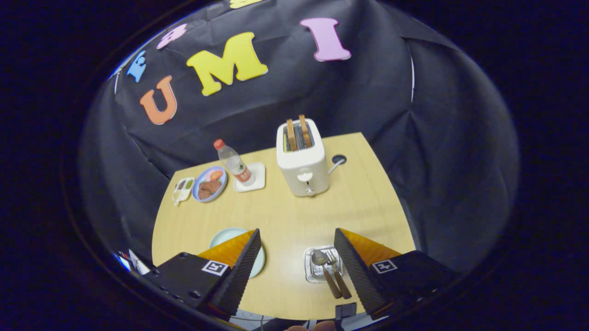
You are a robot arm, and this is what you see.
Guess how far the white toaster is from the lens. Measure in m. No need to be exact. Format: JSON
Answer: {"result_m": 0.35}
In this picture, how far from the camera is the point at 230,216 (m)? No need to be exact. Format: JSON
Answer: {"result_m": 0.46}
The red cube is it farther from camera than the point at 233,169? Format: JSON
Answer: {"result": null}
